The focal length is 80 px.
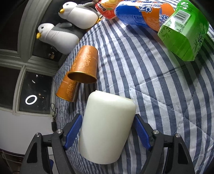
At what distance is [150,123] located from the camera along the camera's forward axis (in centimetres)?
10.4

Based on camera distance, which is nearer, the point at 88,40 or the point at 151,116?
the point at 151,116

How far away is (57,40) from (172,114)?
19.98 inches

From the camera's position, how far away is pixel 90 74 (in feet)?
0.538

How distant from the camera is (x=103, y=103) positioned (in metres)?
0.087

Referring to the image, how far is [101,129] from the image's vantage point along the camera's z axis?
0.275 feet

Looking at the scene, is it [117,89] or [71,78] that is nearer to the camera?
[117,89]

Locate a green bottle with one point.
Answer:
(183,35)

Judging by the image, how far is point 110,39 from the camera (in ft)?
0.624

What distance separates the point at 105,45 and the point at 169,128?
233 millimetres

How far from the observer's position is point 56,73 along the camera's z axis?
52.0 centimetres

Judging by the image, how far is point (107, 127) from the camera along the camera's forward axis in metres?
0.084

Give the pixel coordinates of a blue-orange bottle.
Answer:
[144,14]

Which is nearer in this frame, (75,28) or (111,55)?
(111,55)

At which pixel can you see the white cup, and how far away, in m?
[107,128], 0.084 m

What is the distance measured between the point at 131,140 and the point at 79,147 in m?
0.084

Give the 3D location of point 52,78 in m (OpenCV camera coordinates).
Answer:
(-0.535, -0.142, 0.669)

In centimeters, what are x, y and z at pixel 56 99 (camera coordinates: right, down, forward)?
(-34.2, 4.3, 47.9)

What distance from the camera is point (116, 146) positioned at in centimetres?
8.6

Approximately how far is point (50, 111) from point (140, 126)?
0.724 m
